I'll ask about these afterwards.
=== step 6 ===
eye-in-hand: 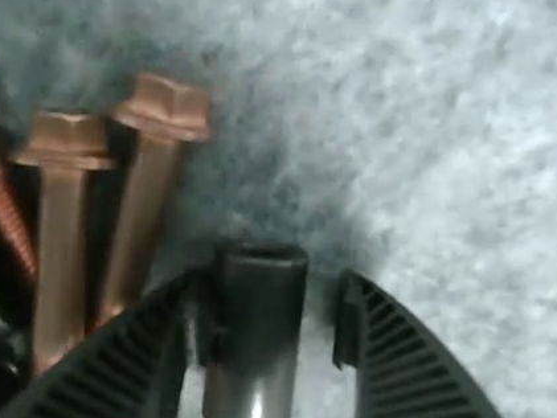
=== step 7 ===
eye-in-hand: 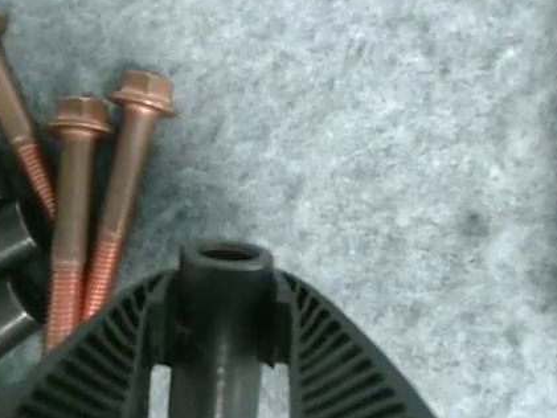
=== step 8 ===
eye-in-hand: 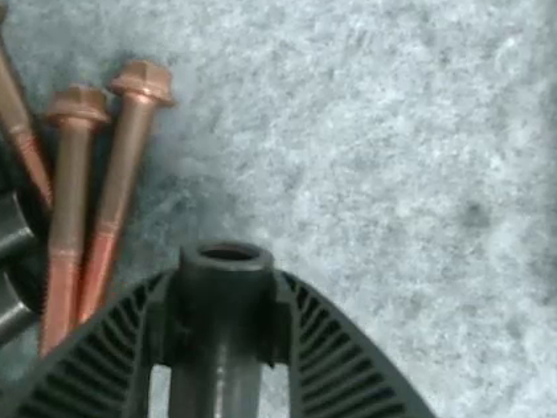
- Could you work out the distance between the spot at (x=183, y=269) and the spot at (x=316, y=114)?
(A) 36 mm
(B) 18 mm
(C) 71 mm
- (C)
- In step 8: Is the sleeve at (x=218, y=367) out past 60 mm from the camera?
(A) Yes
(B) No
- (A)
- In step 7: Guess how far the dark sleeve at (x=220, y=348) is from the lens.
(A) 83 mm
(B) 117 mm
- (B)
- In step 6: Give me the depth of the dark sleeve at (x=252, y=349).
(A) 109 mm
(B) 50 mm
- (A)
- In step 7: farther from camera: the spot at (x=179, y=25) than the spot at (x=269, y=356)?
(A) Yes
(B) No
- (A)
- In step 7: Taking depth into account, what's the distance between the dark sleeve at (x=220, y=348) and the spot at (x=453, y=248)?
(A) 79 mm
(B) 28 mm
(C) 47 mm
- (A)
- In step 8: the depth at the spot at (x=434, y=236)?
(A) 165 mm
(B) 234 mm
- (A)
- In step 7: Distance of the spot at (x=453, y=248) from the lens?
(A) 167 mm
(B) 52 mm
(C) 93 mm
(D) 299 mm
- (A)
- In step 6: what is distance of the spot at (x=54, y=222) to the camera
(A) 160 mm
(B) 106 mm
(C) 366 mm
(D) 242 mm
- (B)
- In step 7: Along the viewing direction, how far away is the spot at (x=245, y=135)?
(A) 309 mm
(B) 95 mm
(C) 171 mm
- (C)
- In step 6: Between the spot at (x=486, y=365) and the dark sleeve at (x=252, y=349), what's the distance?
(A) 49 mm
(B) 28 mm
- (A)
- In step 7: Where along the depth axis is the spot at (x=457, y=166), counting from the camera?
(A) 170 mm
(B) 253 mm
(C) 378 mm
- (A)
